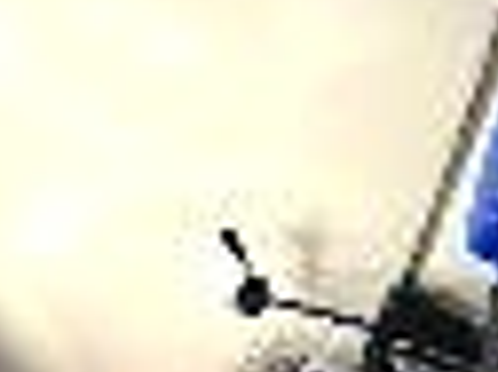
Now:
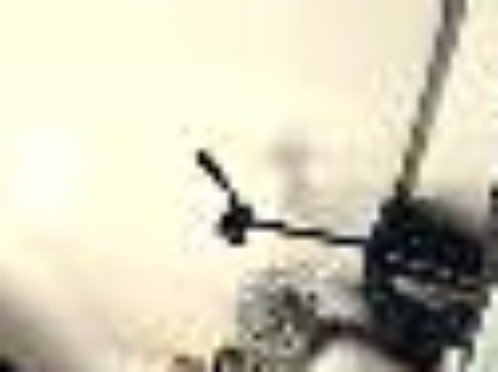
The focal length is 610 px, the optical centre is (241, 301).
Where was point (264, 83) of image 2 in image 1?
[284, 160]
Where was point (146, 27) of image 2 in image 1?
[184, 108]
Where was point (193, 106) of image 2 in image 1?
[209, 176]
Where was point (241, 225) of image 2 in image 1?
[256, 301]
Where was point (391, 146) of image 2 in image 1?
[402, 236]
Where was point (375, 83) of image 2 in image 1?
[392, 175]
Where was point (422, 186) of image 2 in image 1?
[429, 276]
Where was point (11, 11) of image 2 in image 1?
[57, 79]
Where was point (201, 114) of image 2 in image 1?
[216, 184]
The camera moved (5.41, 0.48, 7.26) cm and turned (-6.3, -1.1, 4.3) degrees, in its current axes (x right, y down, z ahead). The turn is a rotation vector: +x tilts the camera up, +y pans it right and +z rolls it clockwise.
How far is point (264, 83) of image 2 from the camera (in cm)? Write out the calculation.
In image 1: (284, 160)
Lens distortion: too large to triangulate
Depth by eye ≈ 113.5 cm
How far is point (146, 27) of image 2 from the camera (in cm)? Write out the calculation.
In image 1: (184, 108)
Lens distortion: too large to triangulate
Depth by eye ≈ 109.8 cm
